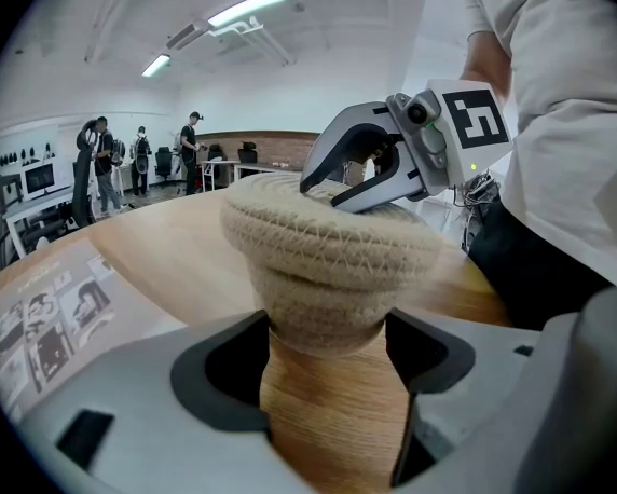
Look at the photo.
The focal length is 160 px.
Find the depth of pixel column 280, row 125.
A. 2.59 m
B. 5.06 m
-> A
I want to know how far pixel column 463, row 137 is from the camera.
A. 0.08 m
B. 0.12 m
C. 0.05 m
-> A
depth from camera for pixel column 374, row 360
A. 0.12 m
B. 0.19 m
C. 0.31 m
D. 0.49 m
-> A
How long would a straight line from pixel column 203, row 165 to pixel column 355, row 94 be?
A. 6.22 m
B. 4.42 m
C. 3.15 m
D. 8.74 m
-> C
How far does pixel column 203, row 165 lie from the point of view of this shot?
A. 1.40 m
B. 1.99 m
C. 2.81 m
D. 3.97 m
-> C
Measure the straight-line distance from pixel column 374, row 360 to pixel column 463, row 137.
A. 0.44 m
B. 0.20 m
-> B
Which one is less deep in the scene, pixel column 444, row 306 or pixel column 355, row 94?
A. pixel column 355, row 94
B. pixel column 444, row 306
-> B
